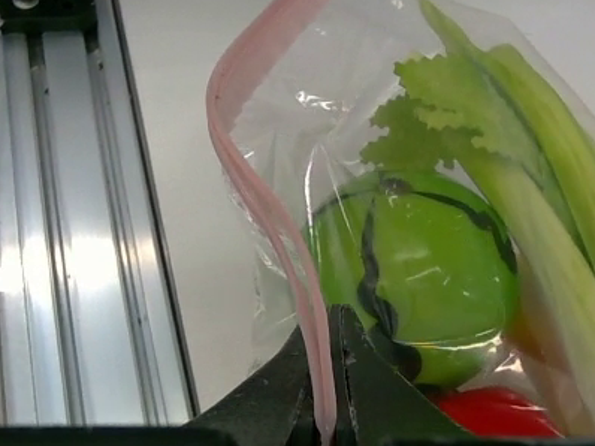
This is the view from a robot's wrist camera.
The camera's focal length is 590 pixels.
the surface at [192, 29] camera distance ... 0.368 metres
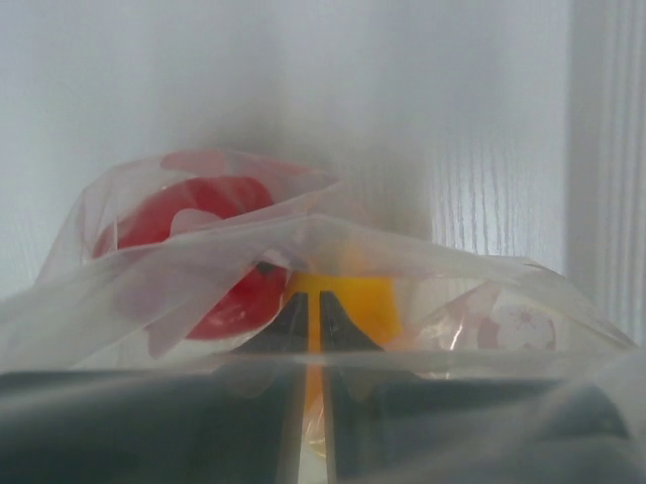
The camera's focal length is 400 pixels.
the surface at [167, 103] camera distance ... 0.217 metres
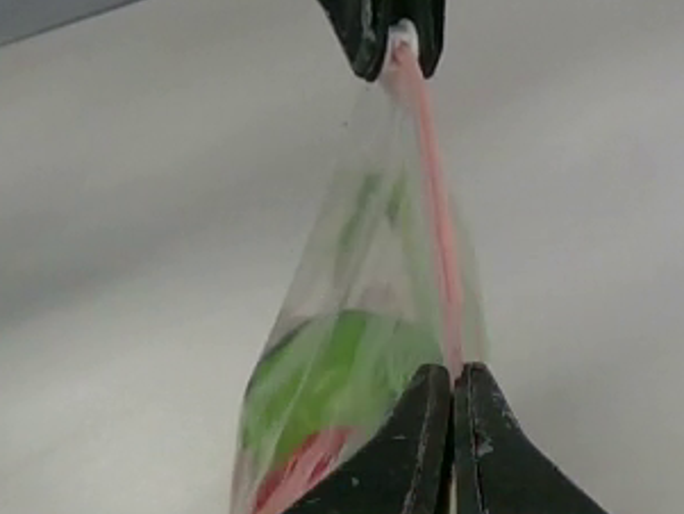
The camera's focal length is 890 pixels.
the surface at [646, 160] camera distance ... 0.670 metres
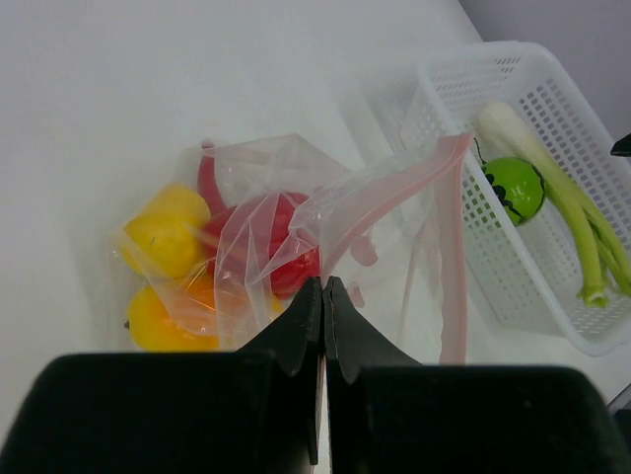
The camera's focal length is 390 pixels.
the surface at [524, 236] camera distance ... 0.514 metres
